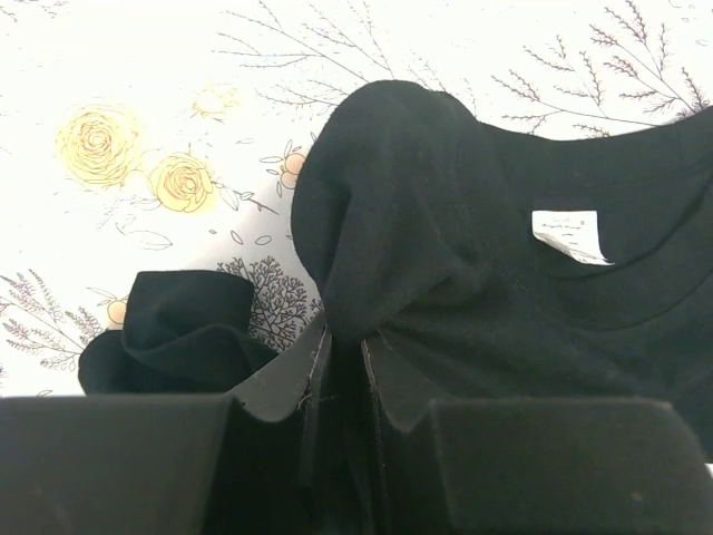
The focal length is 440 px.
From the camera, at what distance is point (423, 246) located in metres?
0.15

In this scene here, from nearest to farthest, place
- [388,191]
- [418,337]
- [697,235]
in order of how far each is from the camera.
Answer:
[388,191] < [418,337] < [697,235]

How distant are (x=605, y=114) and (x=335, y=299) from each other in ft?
0.52

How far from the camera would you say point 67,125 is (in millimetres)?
194

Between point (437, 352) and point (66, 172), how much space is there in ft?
0.60

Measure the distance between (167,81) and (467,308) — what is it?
0.537ft

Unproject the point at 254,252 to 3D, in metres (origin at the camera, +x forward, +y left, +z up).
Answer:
(0.200, 0.043, 0.009)

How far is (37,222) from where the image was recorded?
197 mm

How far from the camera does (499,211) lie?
189mm

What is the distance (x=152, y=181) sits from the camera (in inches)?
7.74

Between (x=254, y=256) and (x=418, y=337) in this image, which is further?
(x=254, y=256)

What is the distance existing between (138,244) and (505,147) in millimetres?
172

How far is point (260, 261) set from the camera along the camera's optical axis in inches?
7.89

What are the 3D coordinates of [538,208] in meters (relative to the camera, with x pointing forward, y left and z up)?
(0.197, -0.087, 0.028)

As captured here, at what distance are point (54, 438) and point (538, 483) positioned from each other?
35 millimetres

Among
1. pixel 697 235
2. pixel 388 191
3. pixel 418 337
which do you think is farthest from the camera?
pixel 697 235

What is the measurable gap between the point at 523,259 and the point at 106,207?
0.19 m

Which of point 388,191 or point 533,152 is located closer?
point 388,191

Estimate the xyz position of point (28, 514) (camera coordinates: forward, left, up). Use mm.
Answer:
(29, 21, -16)

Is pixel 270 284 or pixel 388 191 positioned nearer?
pixel 388 191

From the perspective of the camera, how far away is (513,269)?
0.19 meters

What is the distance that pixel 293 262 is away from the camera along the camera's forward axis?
0.20 metres

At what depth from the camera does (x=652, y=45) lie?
0.20 metres
